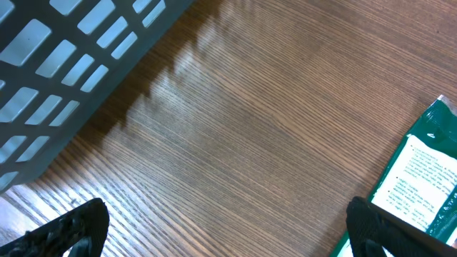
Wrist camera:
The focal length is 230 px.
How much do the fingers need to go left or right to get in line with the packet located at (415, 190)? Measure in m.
Right by 0.166m.

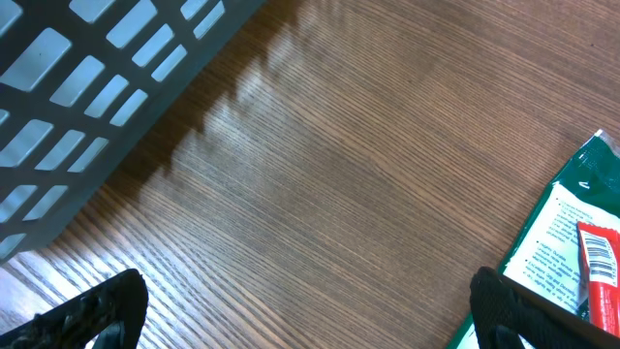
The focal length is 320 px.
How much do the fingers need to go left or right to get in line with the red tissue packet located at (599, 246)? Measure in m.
Right by 0.182m.

